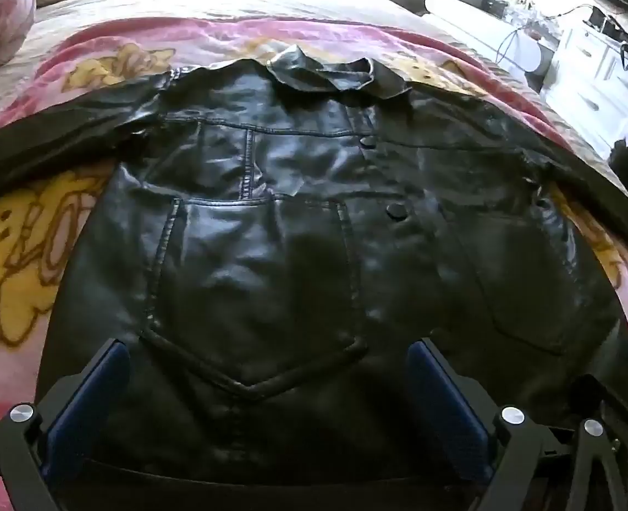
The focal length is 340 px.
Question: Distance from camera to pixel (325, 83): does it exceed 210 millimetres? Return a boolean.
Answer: true

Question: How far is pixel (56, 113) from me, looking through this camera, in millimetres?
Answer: Maybe 288 millimetres.

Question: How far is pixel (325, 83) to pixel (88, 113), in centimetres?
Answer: I get 29.0 centimetres.

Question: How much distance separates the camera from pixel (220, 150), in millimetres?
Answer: It's 294 millimetres away.

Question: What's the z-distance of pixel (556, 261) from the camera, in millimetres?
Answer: Roughly 268 millimetres from the viewpoint.

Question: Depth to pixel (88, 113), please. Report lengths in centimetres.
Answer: Its depth is about 29.0 centimetres.

